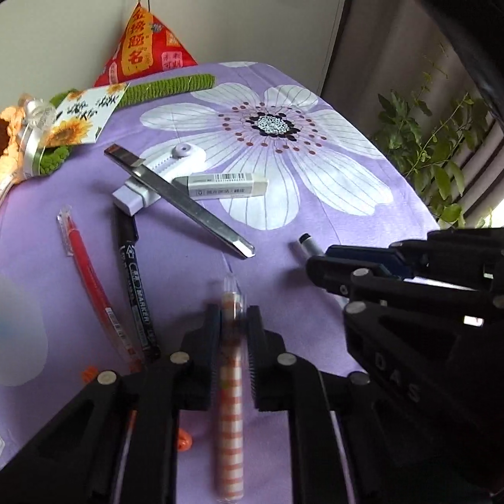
1. Which is closer to the camera if you compare the lilac correction tape and the metal utility knife?
metal utility knife
2. Which one's further back, the white eraser or the orange-checked pen at pixel column 231, row 407?
white eraser
3. Would you mind estimating how wide the white eraser is? Report lengths in centimetres. Number only.
1.8
4. Give the depth of the black marker relative to the camera. Report lengths in centimetres. Number only.
12.7
5. How far does the camera sit from the red pen at pixel column 88, row 271? Report lengths in centimetres. Number only.
12.8
